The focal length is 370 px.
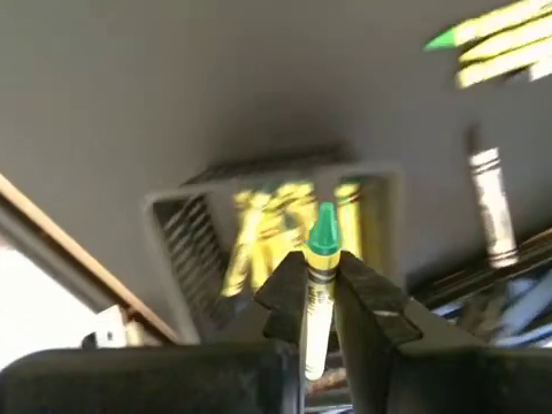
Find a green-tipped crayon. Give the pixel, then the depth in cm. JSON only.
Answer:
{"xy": [323, 235], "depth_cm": 9.7}

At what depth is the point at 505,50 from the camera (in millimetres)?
171

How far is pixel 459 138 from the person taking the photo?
0.19 metres

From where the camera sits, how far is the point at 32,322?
276 millimetres

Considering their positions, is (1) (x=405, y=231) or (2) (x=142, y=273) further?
(2) (x=142, y=273)

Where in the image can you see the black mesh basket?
(281, 248)

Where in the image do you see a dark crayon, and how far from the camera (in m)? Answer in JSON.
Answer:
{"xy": [488, 207], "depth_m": 0.209}

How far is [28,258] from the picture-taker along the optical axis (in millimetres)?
244

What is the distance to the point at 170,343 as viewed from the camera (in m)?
0.28

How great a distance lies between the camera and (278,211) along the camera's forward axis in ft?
0.68

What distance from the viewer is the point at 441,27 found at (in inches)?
6.63

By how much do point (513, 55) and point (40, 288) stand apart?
1.021ft

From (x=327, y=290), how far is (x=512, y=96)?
0.503 ft

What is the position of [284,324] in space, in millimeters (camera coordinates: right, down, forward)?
(2, 22, 70)

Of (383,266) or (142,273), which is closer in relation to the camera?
(383,266)

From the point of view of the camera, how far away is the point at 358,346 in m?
0.08

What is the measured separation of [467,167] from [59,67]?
0.22 m

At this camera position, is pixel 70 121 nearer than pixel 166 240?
No

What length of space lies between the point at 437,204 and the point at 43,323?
283 millimetres

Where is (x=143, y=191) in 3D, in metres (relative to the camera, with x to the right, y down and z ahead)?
(-0.077, -0.009, 0.220)
